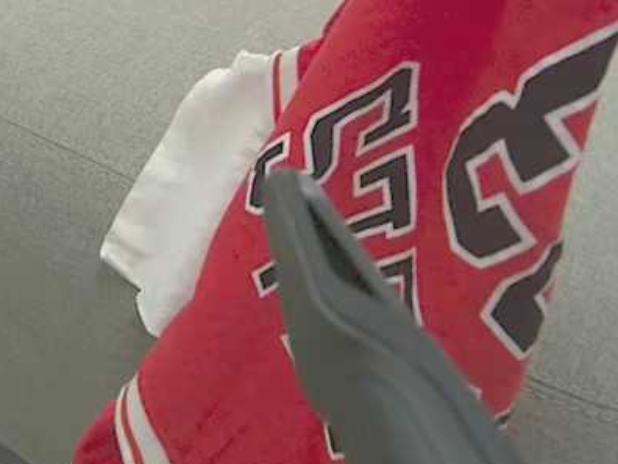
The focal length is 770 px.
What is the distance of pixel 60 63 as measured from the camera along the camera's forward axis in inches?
16.95

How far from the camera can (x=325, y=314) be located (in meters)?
0.081

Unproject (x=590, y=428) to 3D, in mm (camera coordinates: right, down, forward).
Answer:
(109, 77, 347)

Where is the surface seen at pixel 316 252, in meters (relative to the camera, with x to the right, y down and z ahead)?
(0.000, 0.002, 0.088)

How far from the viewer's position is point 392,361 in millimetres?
76

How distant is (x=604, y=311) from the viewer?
14.72 inches

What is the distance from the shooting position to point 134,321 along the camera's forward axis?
386mm

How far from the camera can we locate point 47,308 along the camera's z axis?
40.9cm

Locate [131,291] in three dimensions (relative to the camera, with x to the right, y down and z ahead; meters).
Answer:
(-0.089, 0.030, 0.381)

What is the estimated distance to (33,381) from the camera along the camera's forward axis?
0.439 m

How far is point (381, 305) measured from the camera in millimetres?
83

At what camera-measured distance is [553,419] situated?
1.138ft
